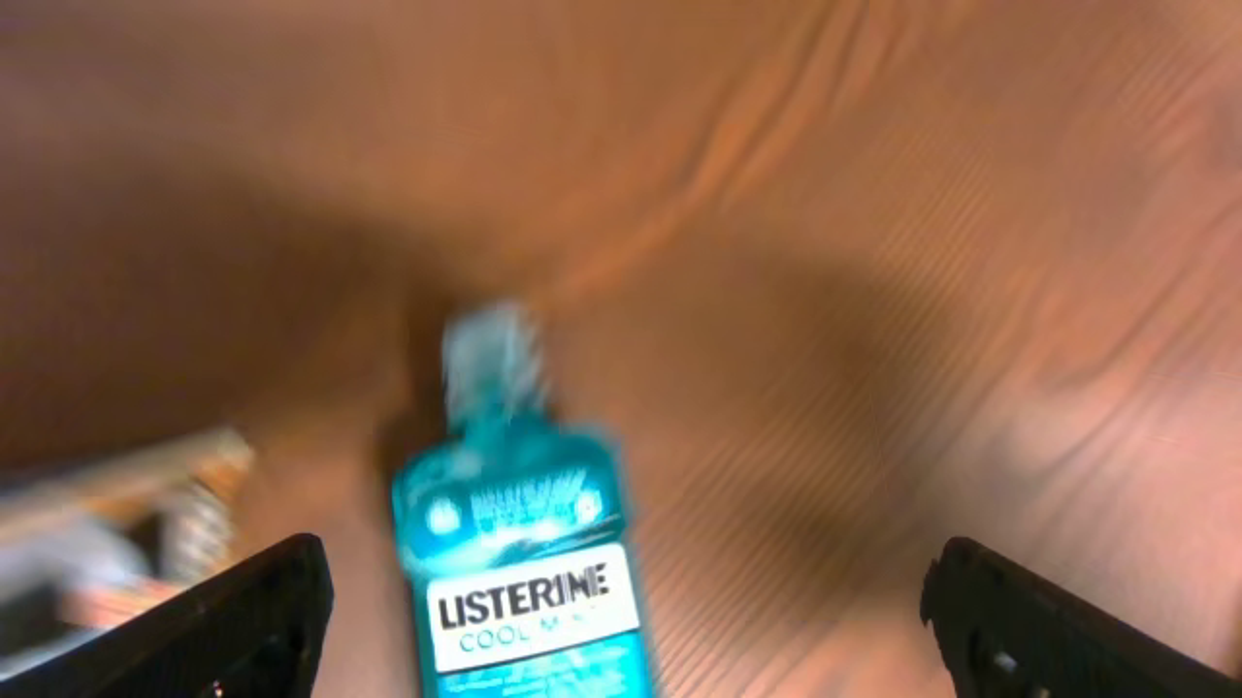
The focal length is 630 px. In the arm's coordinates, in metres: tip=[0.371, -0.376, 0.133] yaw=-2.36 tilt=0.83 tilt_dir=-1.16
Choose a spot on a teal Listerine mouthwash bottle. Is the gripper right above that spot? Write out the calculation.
Teal Listerine mouthwash bottle: at (511, 505)
Going straight down, the gripper lands at: (495, 559)
Offset right in the picture ≈ 0.003 m
Offset up in the picture ≈ 0.016 m
Picture right, in the arm's axes = (cos(yaw), sin(yaw)) = (cos(-2.36), sin(-2.36)) = (-0.710, -0.704)
Picture up, in the arm's axes = (-sin(yaw), cos(yaw)) = (0.704, -0.710)
Move = offset right · picture right + offset up · picture up = 0.003 · (-0.710, -0.704) + 0.016 · (0.704, -0.710) = (0.009, -0.013) m
New position = tip + move = (0.371, -0.376) + (0.009, -0.013) = (0.380, -0.389) m
Length of the move = √(0.009² + (-0.013)²) = 0.016 m
Lined up (within 0.02 m)? 0.016 < 0.02, so yes
